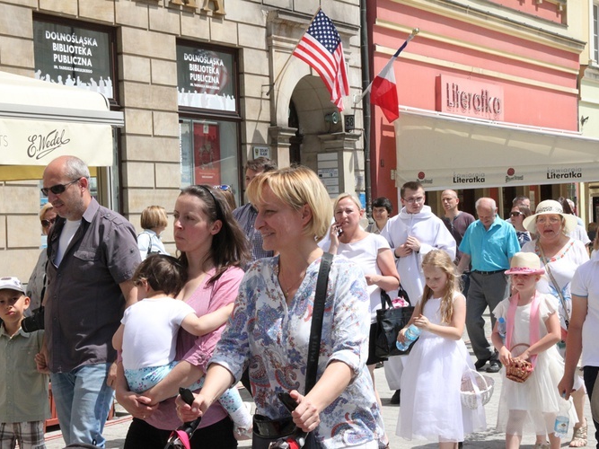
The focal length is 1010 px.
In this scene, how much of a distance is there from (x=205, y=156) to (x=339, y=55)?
303 centimetres

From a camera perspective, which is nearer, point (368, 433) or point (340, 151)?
point (368, 433)

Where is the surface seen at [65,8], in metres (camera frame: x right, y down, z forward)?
(-3.08, -2.84, 13.19)

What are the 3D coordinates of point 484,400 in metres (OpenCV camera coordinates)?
(1.32, 1.25, 7.17)

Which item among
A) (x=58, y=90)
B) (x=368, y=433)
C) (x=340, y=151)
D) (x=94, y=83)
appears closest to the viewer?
(x=368, y=433)

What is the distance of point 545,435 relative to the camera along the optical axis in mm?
7224

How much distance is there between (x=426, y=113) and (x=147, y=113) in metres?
7.98

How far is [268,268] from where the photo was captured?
372cm

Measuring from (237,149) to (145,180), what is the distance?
2502mm

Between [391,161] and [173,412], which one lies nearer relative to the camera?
[173,412]

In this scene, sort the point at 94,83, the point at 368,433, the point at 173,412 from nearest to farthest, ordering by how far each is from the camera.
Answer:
the point at 368,433, the point at 173,412, the point at 94,83

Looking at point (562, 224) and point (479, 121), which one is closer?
point (562, 224)

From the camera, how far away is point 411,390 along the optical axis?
7094 mm

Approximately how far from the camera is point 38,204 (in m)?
12.7

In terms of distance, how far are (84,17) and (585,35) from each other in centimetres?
1978

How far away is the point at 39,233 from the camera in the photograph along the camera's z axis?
12.8 m

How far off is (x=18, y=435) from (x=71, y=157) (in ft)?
5.89

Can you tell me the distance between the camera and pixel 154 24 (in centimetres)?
1461

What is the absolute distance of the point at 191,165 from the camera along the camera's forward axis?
15852 mm

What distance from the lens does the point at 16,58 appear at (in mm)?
12452

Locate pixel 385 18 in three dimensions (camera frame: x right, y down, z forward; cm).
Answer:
(174, -416, 2033)

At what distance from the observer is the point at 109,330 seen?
5.29 metres

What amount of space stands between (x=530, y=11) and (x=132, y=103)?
1503cm
